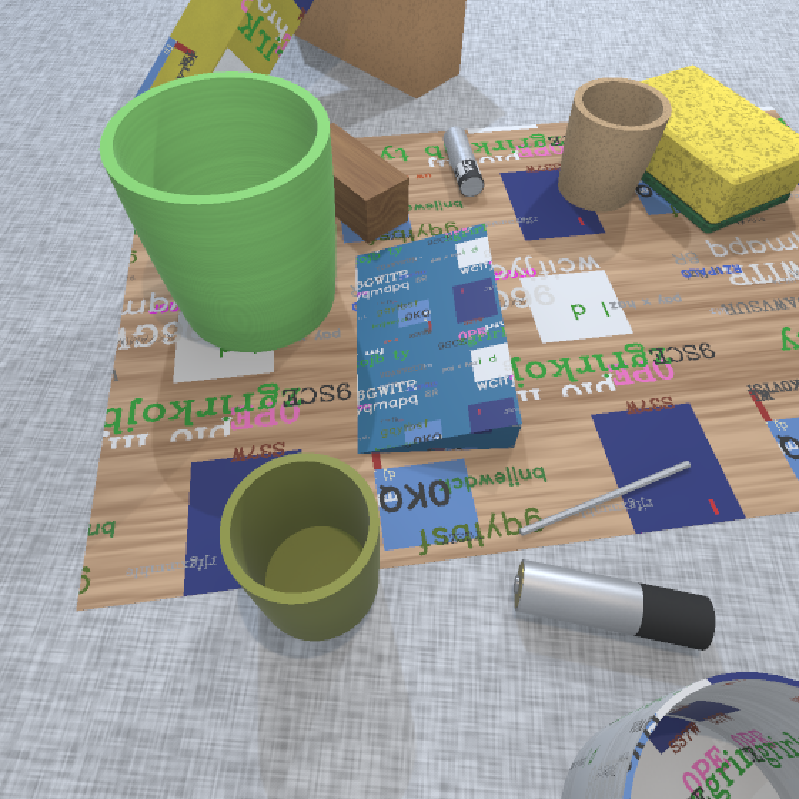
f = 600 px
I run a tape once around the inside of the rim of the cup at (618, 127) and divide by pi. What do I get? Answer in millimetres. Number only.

42

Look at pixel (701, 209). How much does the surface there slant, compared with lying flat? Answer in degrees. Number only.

86

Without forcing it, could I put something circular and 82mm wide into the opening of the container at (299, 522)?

Nope

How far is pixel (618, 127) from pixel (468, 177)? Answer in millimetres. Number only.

81

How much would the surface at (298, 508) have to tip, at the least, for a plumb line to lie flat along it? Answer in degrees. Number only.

2

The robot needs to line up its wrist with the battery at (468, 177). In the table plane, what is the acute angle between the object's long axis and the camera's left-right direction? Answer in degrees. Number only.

81

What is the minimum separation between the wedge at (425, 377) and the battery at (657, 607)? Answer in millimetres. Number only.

52

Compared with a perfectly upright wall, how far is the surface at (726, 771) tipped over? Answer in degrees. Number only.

90

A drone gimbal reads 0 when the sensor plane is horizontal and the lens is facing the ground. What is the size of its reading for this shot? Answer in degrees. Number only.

34

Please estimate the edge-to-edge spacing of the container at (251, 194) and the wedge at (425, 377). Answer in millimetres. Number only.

11

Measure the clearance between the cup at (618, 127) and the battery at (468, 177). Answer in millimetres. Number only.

45

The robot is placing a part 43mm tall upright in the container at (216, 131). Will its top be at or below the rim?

Yep

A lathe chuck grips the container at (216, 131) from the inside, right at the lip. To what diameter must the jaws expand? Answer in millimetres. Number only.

78

